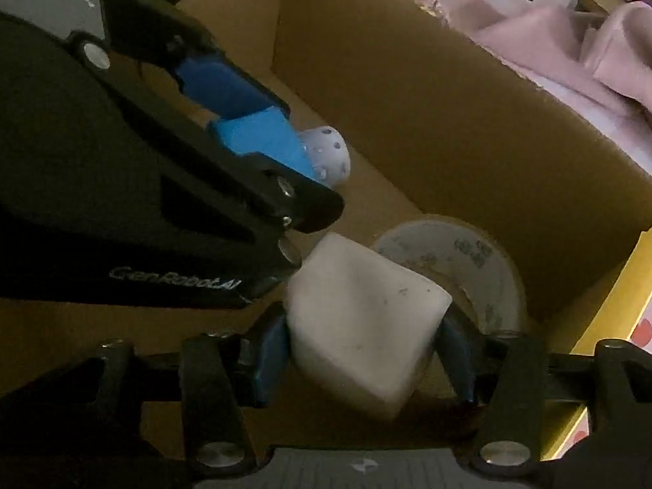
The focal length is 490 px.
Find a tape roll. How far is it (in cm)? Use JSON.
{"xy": [469, 265], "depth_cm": 23.1}
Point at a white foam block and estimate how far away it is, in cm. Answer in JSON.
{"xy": [365, 324], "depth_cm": 12.6}
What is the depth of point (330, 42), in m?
0.253
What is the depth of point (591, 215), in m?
0.186
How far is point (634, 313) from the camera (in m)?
0.126
